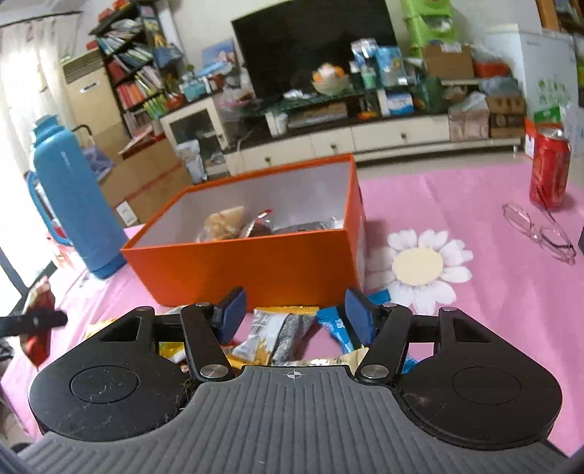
(1) Can you measure the point at <116, 224> to the point at <246, 268>, in cm?
Solution: 42 cm
(2) Is the point at <391, 5> out past 300 cm from the camera?
Solution: No
(3) Work out which of the point at <484, 260> and the point at <175, 86> is closer to the camera.
Solution: The point at <484, 260>
(4) From the camera's point of view, is the point at <397, 170> or the point at <246, 268> farther away?
Solution: The point at <397, 170>
(5) Camera-to-point at <116, 224> range, in cm?
Solution: 49 cm
(6) Are the camera and the point at <262, 261> separated by more than 10 cm?
Solution: Yes
